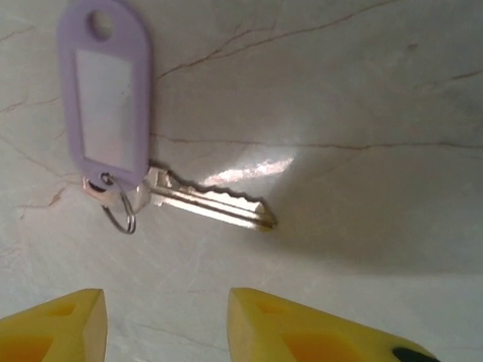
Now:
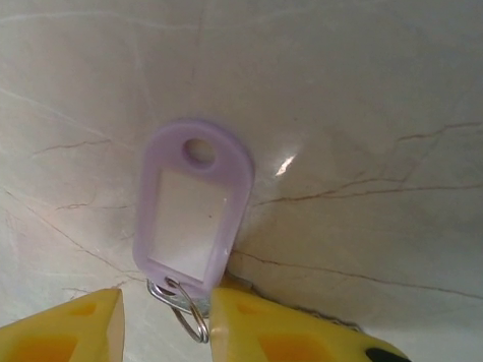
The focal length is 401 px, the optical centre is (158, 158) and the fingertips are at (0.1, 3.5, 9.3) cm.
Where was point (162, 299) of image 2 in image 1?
[98, 200]
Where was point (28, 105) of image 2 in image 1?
out of view
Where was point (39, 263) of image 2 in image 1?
out of view
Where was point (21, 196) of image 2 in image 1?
out of view
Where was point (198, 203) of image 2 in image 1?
[112, 84]
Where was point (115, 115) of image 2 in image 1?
out of view
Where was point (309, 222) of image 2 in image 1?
[205, 88]
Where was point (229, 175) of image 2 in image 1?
[129, 46]
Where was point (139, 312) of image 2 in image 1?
[81, 223]
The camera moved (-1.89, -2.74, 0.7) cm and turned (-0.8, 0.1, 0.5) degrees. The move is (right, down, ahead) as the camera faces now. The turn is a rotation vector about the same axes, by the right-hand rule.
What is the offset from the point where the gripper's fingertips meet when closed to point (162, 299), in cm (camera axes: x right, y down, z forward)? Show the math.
Match in image 1: (98, 200)
Lens distortion: small
Corrected for the turn = (98, 200) rotated by (0.8, -0.1, -0.5) degrees = (98, 195)
Shift in y = 195 − 299 = -104 px
Pixels from centre = 195 − 158 = 37 px
Depth = (focal length × move down − pixels from centre × move ahead) ÷ shift = (401 × (-2.74) − 37 × 0.7) ÷ (-104) = (-1098.74 − 25.9) ÷ (-104) = -1124.64 ÷ (-104) = 10.8 cm
Right of the camera = (x − centre x) × depth ÷ focal length = (162 − 158) × 10.8 ÷ 401 = 0.1 cm
Down from the camera = (y − centre y) × depth ÷ focal length = (299 − 158) × 10.8 ÷ 401 = 3.8 cm
Offset = (right, down, depth) − fingertips = (0.1, 3.8, 10.8) − (0.1, 3.5, 9.3) = (0.0, 0.3, 1.5) cm
Is that point where the fingertips would close? maybe
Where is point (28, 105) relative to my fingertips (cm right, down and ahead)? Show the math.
Match in image 1: out of view, so can't triangulate
Estimated depth ≈ 8.7 cm
Right of the camera = (x − centre x) × depth ÷ focal length = (28 − 158) × 8.7 ÷ 401 = -2.8 cm
Down from the camera = (y − centre y) × depth ÷ focal length = (105 − 158) × 8.7 ÷ 401 = -1.1 cm
Offset = (right, down, depth) − fingertips = (-2.8, -1.1, 8.7) − (0.1, 3.5, 9.3) = (-2.9, -4.6, -0.6) cm
Is that point where the fingertips would close? no
